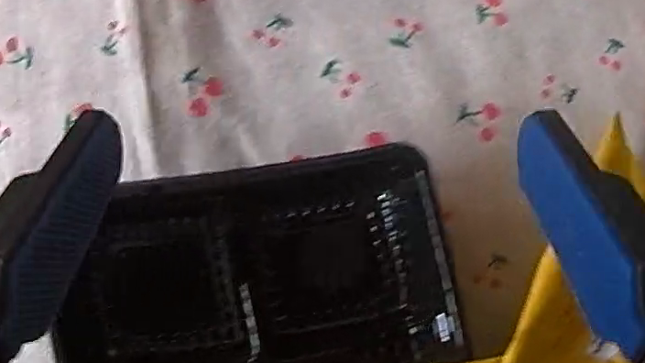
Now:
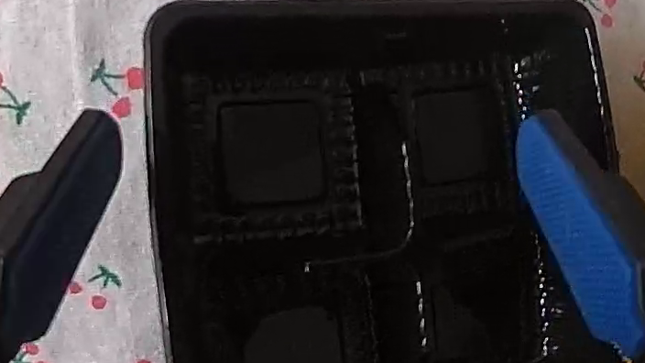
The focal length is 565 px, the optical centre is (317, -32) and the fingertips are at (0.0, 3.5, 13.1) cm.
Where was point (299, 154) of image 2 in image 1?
[184, 286]
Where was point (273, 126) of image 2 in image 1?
[160, 266]
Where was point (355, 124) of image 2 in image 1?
[230, 260]
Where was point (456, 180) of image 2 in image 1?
[327, 300]
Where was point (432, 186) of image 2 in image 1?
[304, 307]
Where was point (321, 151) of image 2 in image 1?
[206, 282]
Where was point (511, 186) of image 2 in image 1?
[376, 305]
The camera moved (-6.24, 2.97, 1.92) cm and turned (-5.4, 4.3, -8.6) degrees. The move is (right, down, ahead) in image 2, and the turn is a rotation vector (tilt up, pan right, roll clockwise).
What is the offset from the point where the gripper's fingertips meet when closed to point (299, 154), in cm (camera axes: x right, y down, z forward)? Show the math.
In image 1: (184, 286)
Lens distortion: too large to triangulate
Estimated depth ≈ 13.6 cm
Right of the camera = (x - centre x) * depth / focal length = (299 - 317) * 13.6 / 565 = -0.4 cm
Down from the camera = (y - centre y) * depth / focal length = (154 - (-32)) * 13.6 / 565 = 4.5 cm
Offset = (right, down, depth) - fingertips = (-0.4, 4.5, 13.6) - (0.0, 3.5, 13.1) = (-0.4, 1.0, 0.5) cm
Would the fingertips close on that exact spot? maybe
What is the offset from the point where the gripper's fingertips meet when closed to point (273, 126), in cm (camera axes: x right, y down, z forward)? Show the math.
In image 1: (160, 266)
Lens distortion: too large to triangulate
Estimated depth ≈ 13.7 cm
Right of the camera = (x - centre x) * depth / focal length = (273 - 317) * 13.7 / 565 = -1.1 cm
Down from the camera = (y - centre y) * depth / focal length = (126 - (-32)) * 13.7 / 565 = 3.8 cm
Offset = (right, down, depth) - fingertips = (-1.1, 3.8, 13.7) - (0.0, 3.5, 13.1) = (-1.1, 0.3, 0.6) cm
Would the fingertips close on that exact spot? maybe
